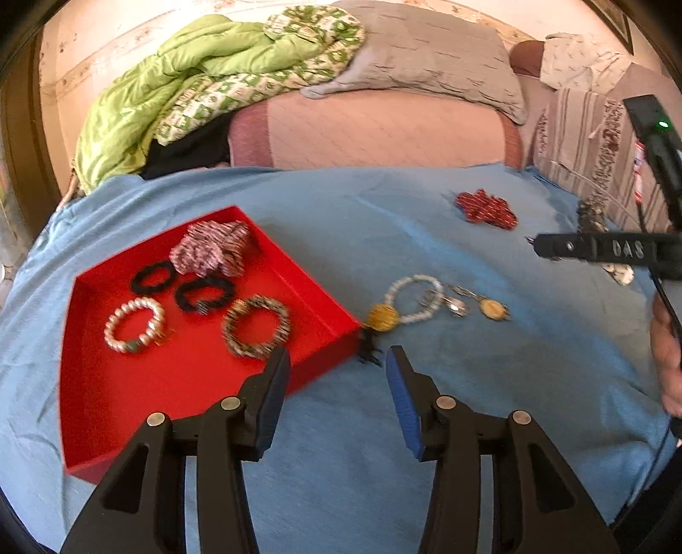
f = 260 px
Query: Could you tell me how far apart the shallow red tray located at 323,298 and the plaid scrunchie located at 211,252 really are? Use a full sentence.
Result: The actual distance between the shallow red tray located at 323,298 and the plaid scrunchie located at 211,252 is close to 12.7 cm.
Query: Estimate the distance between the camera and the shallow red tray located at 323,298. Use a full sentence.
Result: The shallow red tray located at 323,298 lies at roughly 19.3 cm from the camera.
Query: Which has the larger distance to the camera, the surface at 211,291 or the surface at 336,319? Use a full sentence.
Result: When the surface at 211,291 and the surface at 336,319 are compared by camera distance, the farther is the surface at 211,291.
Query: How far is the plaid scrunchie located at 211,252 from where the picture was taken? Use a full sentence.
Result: Along the camera's viewing axis, the plaid scrunchie located at 211,252 is 23.3 cm out.
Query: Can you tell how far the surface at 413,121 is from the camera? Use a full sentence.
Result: As far as I can tell, the surface at 413,121 is 51.8 cm from the camera.
